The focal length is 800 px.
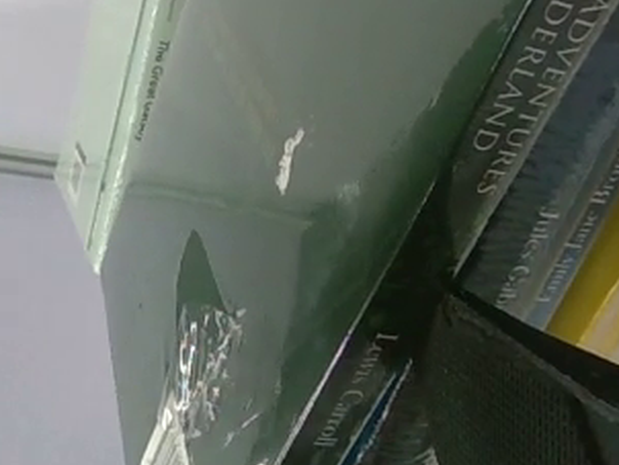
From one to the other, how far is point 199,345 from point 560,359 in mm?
113

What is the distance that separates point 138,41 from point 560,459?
0.35 m

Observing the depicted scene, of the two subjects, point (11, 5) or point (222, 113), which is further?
point (11, 5)

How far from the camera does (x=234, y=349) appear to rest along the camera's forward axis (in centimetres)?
18.3

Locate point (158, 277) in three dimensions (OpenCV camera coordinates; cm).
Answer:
(-4.5, 1.3, 23.5)

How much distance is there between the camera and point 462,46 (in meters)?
0.13

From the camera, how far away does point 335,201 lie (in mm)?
153

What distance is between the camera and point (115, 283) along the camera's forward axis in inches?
10.76

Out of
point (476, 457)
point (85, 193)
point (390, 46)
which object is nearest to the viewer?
point (476, 457)

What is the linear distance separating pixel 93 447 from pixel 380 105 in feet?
3.26

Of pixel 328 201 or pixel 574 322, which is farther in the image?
pixel 574 322

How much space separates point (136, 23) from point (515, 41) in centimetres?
31.9

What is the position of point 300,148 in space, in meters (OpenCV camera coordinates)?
(-0.002, -0.018, 0.169)

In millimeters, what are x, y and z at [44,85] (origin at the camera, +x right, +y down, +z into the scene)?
(-303, -169, 876)

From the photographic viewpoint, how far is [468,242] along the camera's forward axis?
0.14 meters

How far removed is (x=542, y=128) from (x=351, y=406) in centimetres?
6.0

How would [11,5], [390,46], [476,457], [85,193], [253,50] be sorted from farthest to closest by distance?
1. [11,5]
2. [85,193]
3. [253,50]
4. [390,46]
5. [476,457]

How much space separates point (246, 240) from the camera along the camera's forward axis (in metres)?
0.18

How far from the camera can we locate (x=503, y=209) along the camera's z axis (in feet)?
0.47

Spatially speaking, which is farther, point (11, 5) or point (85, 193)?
point (11, 5)

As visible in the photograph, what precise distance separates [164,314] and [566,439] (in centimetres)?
14.9

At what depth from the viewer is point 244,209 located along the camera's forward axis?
189 millimetres

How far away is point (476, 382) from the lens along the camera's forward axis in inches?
4.74
